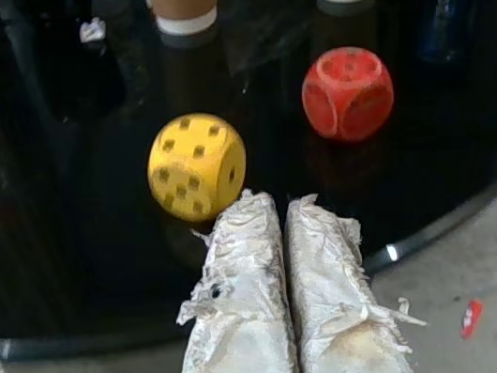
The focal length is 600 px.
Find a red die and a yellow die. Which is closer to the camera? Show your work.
Red die: at (347, 94), depth ≈ 41.9 cm
Yellow die: at (197, 166), depth ≈ 37.8 cm
Compare the depths: 37.8 < 41.9
Closer to the camera: yellow die
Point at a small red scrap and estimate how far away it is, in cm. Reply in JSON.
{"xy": [470, 318], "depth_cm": 83.8}
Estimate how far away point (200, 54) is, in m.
0.555
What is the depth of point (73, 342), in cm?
35.9
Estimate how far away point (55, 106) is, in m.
0.524
